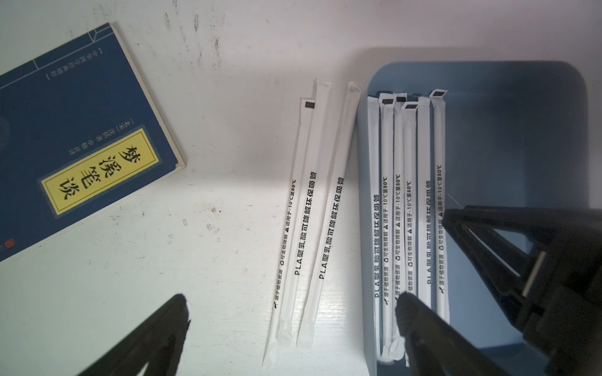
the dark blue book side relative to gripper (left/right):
Left
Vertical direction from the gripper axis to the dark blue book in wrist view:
Up
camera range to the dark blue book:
17.6 centimetres
